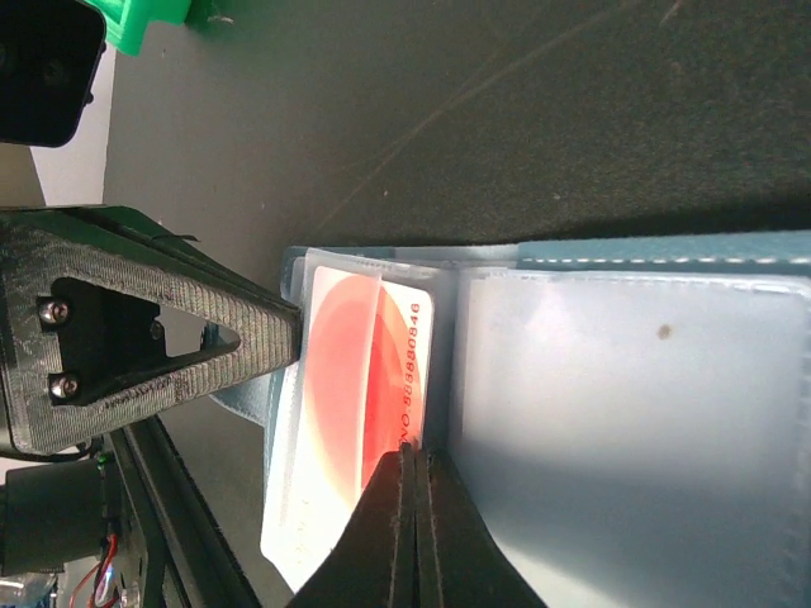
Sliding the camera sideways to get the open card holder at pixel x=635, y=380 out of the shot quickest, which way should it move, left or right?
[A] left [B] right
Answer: [A]
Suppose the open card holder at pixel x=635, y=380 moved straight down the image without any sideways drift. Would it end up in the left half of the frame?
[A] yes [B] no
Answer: [B]
